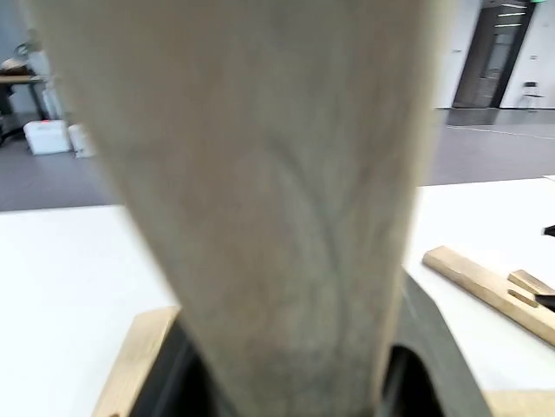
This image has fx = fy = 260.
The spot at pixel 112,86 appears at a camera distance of 38 mm.
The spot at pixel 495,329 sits 277 mm from the camera.
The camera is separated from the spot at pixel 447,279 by 336 mm.
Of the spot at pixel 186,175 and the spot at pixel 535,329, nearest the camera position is the spot at pixel 186,175.
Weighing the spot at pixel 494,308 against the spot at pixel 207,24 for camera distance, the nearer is the spot at pixel 207,24.
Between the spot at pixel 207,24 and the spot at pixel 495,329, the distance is 363 mm.
